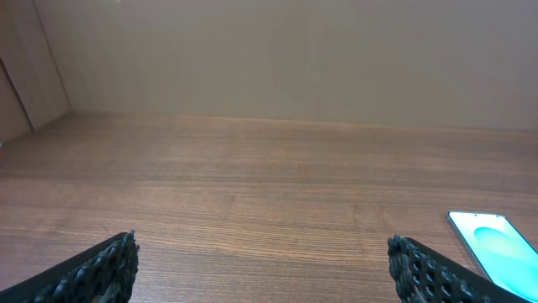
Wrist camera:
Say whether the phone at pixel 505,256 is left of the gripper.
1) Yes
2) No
2) No
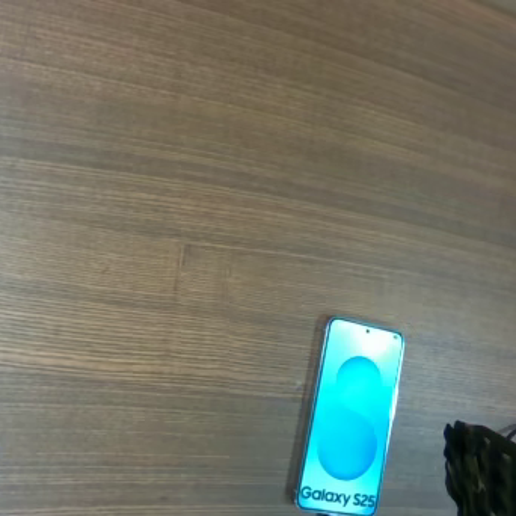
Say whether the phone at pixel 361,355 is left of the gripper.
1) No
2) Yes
1) No
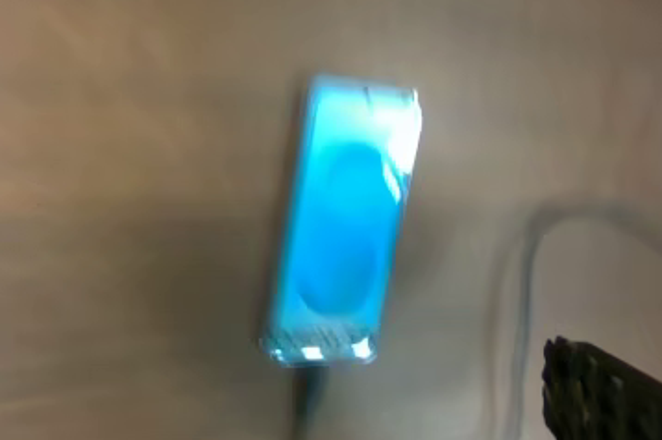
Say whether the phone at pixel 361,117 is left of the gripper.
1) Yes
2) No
2) No
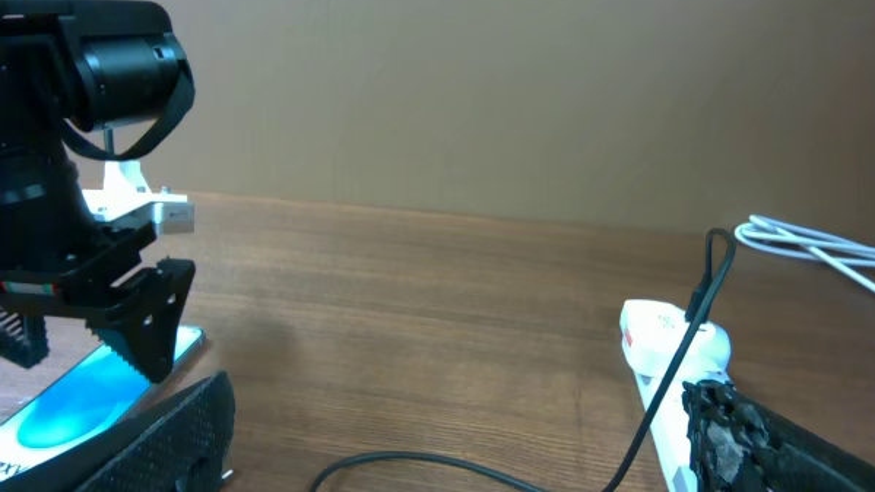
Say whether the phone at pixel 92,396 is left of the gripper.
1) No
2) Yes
2) Yes
